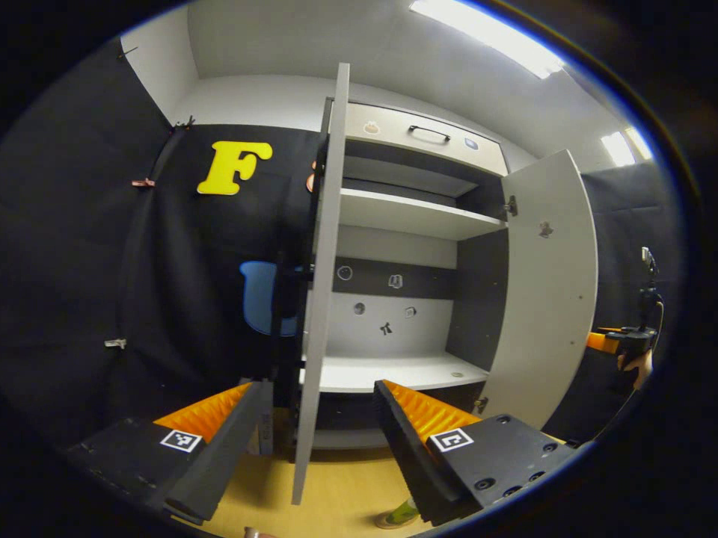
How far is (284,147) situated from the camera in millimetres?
888

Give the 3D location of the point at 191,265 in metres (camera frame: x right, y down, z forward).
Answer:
(-0.568, -0.016, 0.675)

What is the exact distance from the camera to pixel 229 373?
2.376ft

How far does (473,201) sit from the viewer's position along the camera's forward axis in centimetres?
70.9

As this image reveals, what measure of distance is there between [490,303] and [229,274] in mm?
851

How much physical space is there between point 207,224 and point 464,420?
920mm

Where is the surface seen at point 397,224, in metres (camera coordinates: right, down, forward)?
(0.116, -0.147, 0.686)

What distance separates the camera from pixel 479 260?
0.678 m

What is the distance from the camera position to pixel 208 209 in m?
0.730

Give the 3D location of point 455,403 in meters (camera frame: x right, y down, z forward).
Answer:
(0.328, 0.469, 0.602)

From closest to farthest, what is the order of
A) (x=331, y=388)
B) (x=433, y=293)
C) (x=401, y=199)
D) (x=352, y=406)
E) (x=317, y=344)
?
(x=317, y=344)
(x=331, y=388)
(x=401, y=199)
(x=352, y=406)
(x=433, y=293)

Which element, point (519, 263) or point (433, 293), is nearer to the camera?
point (519, 263)

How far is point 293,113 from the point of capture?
93.4cm

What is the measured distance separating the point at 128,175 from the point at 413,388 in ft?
3.672

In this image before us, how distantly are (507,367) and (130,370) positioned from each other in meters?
1.190

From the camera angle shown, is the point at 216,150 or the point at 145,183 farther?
the point at 216,150

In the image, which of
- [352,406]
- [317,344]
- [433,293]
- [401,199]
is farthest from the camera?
[433,293]

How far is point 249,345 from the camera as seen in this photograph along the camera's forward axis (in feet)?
2.552

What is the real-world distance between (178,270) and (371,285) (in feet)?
2.141

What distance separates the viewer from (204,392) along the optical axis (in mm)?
658

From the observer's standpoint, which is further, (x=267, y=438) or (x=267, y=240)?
(x=267, y=240)

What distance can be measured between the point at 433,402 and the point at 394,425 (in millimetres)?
26

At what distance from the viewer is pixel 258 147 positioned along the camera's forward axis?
839 mm
